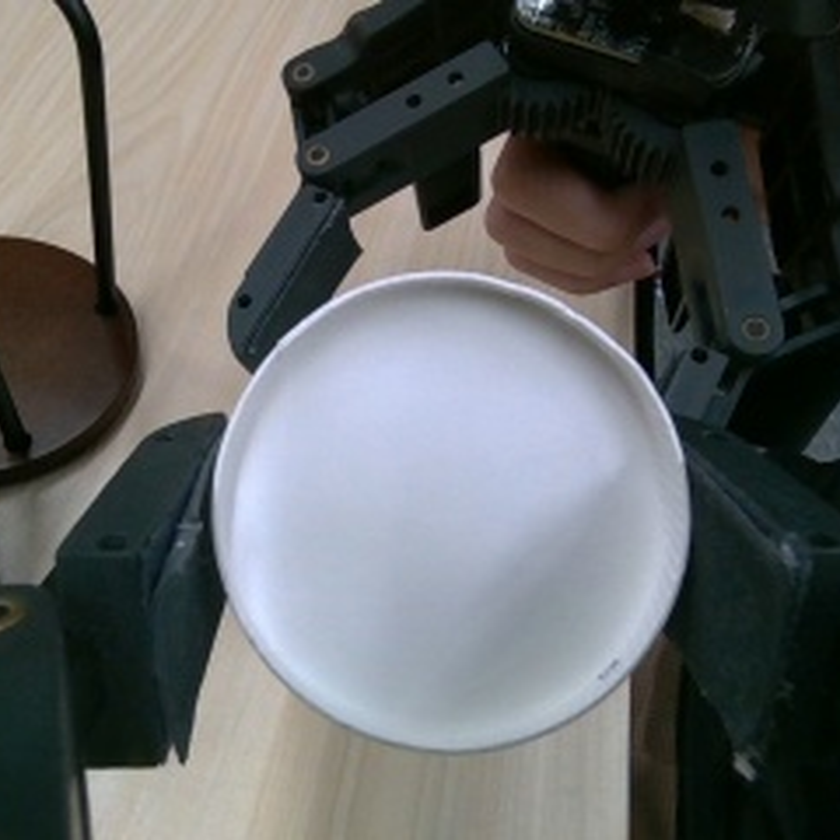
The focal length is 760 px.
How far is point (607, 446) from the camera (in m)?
0.085
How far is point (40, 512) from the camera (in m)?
0.244
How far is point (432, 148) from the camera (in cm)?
16.7
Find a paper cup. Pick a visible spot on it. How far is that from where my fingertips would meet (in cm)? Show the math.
Where the fingertips would meet: pixel (426, 471), depth ≈ 11.4 cm
Paper cup: pixel (449, 512), depth ≈ 8.5 cm
Ahead = object depth - fingertip depth = 8.5 - 11.4 = -2.9 cm
Right of the fingertips ≈ 0.0 cm
Down from the fingertips ≈ 0.3 cm
Straight-line distance = √(ahead² + right² + down²) = √((-2.9)² + 0.0² + 0.3²) = 2.9 cm
